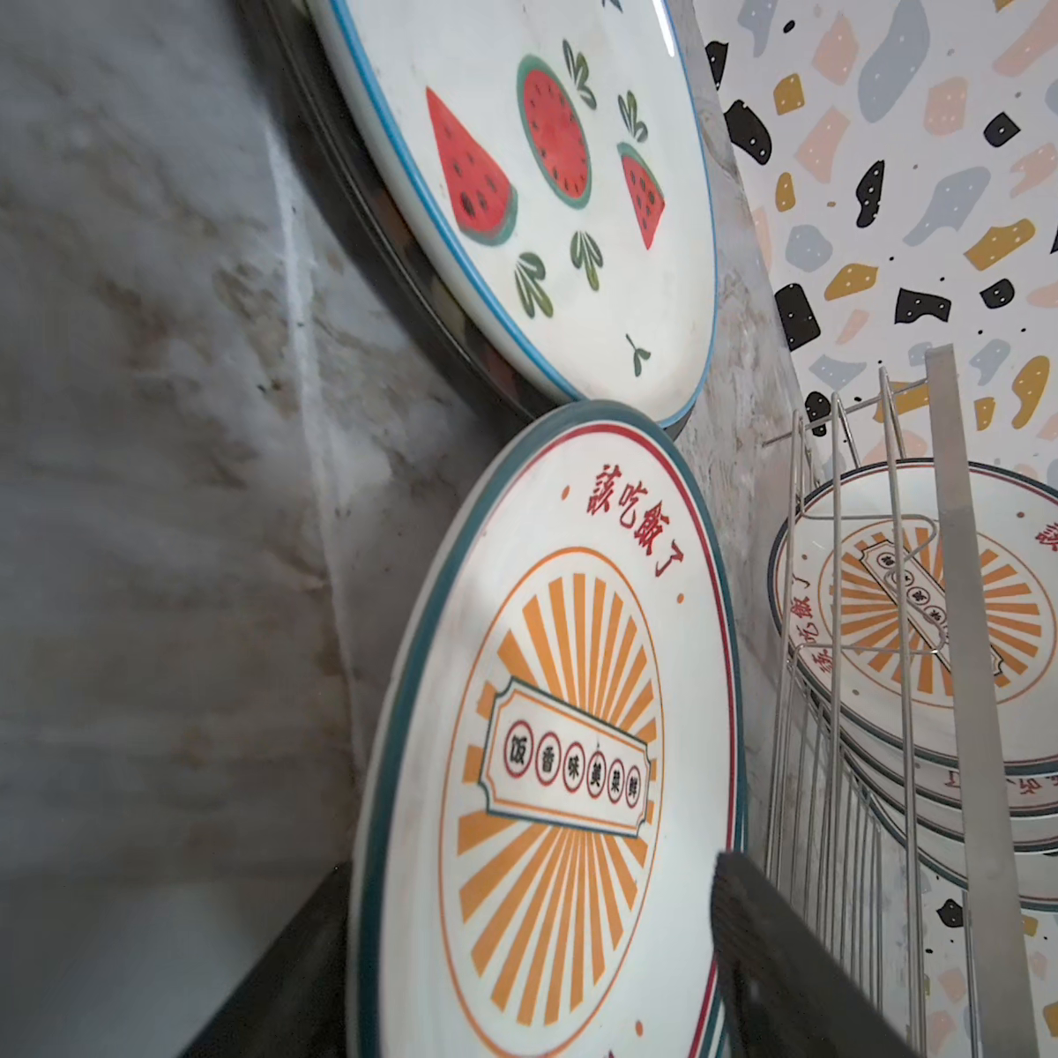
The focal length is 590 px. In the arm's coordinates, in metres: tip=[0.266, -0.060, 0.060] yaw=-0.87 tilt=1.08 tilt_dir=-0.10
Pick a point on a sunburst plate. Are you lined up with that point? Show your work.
Sunburst plate: pixel (555, 733)
Spot straight below the gripper: (331, 850)
Gap right in the picture ≈ 0.055 m
Gap up in the picture ≈ 0.019 m
Picture right, in the arm's axes = (cos(yaw), sin(yaw)) = (cos(-0.87), sin(-0.87)) = (0.645, -0.764)
Picture up, in the arm's axes = (-sin(yaw), cos(yaw)) = (0.764, 0.645)
Move = gap right × picture right + gap up × picture up = 0.055 × (0.645, -0.764) + 0.019 × (0.764, 0.645) = (0.050, -0.030) m
Target = tip + move = (0.266, -0.060) + (0.050, -0.030) = (0.316, -0.090) m
Distance to move = √(0.050² + (-0.030)²) = 0.058 m
Lined up (within 0.02 m)? 0.058 ≥ 0.02, so no
